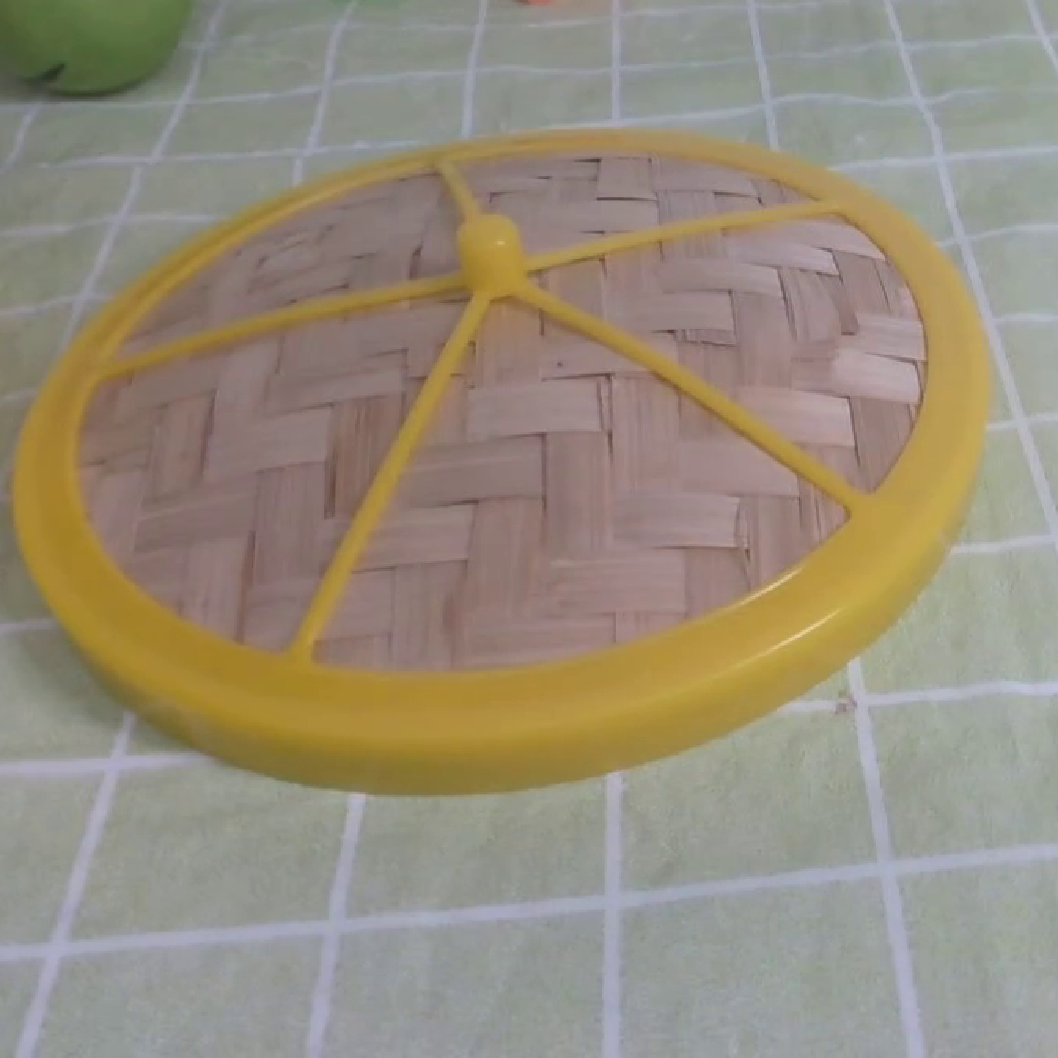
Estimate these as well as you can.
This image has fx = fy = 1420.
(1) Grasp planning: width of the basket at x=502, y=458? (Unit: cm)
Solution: 21.1 cm
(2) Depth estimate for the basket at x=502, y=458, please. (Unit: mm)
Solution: 298 mm
